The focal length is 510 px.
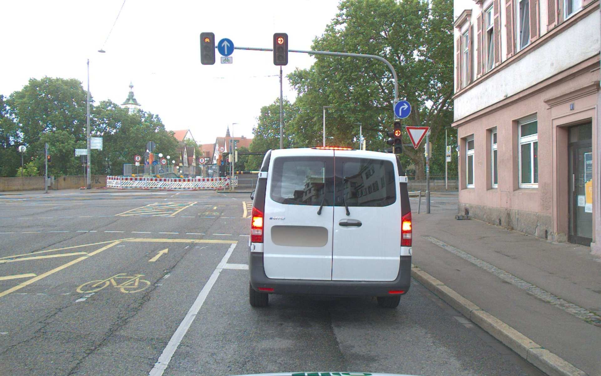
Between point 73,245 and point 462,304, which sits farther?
point 73,245

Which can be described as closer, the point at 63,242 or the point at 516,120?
the point at 63,242

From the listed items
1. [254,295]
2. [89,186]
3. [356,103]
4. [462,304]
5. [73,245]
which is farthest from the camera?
[89,186]

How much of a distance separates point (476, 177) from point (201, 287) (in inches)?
498

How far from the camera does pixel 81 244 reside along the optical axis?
434 inches

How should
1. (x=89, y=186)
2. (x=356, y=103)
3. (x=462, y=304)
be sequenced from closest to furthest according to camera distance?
(x=462, y=304), (x=356, y=103), (x=89, y=186)

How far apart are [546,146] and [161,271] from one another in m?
9.24

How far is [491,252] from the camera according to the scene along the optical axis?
34.3 feet

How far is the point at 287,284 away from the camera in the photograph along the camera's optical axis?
538 centimetres

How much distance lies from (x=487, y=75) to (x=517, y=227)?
4.77m

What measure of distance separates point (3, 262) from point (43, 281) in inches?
81.3

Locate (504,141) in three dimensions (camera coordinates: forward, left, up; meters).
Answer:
(14.79, -5.82, 1.20)

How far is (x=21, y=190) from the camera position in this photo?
44.4 metres

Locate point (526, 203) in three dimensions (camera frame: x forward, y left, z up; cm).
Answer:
(1324, -580, -47)

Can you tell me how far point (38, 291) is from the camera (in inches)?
268

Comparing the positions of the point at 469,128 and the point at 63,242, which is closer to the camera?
the point at 63,242

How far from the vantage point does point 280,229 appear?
5402 mm

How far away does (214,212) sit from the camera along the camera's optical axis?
64.9 ft

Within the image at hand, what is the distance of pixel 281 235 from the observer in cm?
546

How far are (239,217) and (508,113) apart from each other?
9.52 meters

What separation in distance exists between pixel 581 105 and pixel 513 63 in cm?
384

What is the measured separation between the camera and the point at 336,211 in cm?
545

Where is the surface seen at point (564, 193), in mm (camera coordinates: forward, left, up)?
(11399, -5836, -178)
